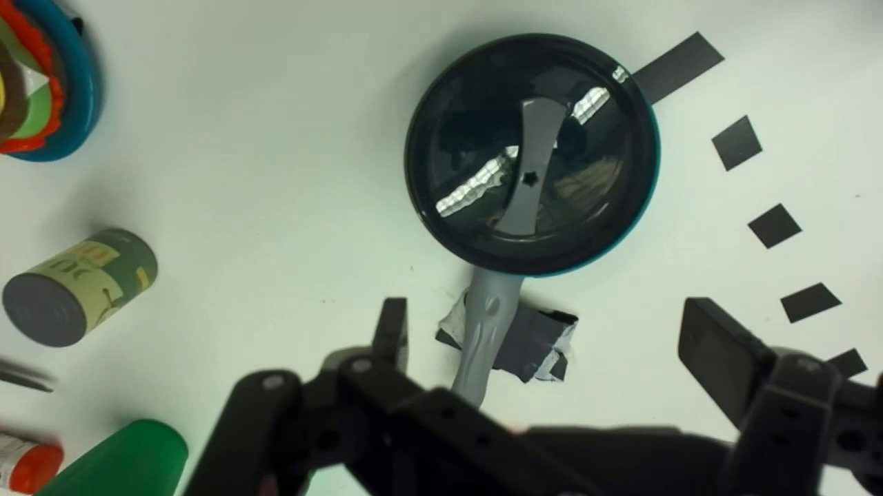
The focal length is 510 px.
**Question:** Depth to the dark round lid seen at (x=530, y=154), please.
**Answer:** 8.5 in

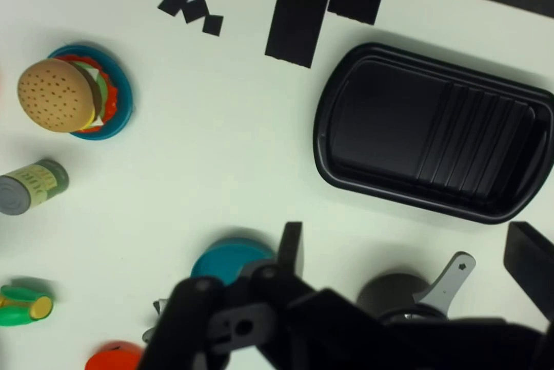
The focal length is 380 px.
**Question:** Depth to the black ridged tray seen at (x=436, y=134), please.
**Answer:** 16.3 in

